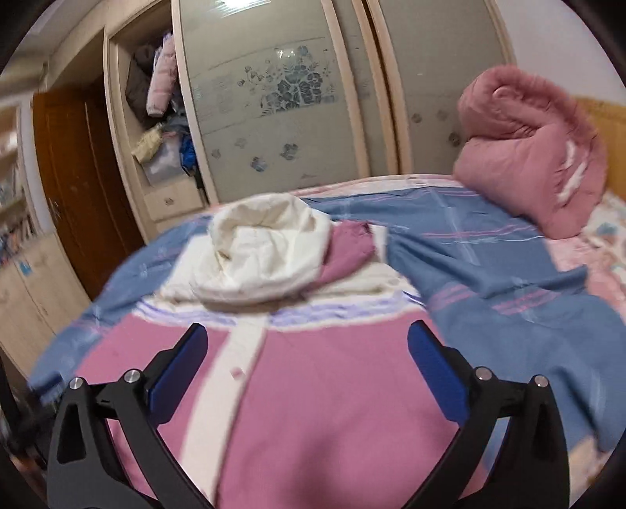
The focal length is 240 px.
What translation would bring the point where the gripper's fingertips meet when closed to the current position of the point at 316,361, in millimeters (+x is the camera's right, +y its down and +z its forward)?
(7, 82, 124)

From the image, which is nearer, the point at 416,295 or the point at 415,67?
the point at 416,295

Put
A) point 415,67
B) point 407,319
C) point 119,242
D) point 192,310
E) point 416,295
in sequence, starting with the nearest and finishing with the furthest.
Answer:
point 407,319 < point 416,295 < point 192,310 < point 415,67 < point 119,242

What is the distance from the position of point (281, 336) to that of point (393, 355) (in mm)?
145

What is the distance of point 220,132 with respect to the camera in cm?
100.6

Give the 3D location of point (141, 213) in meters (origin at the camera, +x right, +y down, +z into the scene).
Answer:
(-1.063, -0.263, 1.235)

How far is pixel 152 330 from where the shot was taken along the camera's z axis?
0.326 m

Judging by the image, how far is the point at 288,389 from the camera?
22.4 cm

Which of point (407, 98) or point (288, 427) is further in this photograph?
point (407, 98)

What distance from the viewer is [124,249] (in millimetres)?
1843

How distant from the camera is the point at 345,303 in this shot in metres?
0.342

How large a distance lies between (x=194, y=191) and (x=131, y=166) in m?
0.513

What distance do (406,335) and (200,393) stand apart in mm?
251

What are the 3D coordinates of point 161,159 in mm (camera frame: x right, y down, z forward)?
(-872, -561, 1144)

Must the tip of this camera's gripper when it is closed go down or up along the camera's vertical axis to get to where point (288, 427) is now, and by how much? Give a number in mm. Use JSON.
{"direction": "down", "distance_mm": 125}

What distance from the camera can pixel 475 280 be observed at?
0.994 ft

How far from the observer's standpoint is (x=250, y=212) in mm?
437

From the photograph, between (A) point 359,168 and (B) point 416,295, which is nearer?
(B) point 416,295

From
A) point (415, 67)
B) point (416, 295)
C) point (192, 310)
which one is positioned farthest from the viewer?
point (415, 67)

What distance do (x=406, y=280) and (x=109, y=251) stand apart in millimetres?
2357

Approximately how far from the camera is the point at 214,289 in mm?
349

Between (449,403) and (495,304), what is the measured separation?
11.99 inches

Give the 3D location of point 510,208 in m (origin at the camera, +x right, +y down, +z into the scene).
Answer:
(0.585, -0.136, 0.510)

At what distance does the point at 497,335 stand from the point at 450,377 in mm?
256

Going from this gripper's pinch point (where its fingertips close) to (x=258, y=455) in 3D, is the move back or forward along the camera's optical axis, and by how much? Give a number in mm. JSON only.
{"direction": "forward", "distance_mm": 30}

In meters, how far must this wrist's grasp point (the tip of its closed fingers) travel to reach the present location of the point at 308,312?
0.214

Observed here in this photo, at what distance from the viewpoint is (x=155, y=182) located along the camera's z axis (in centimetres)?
122.3
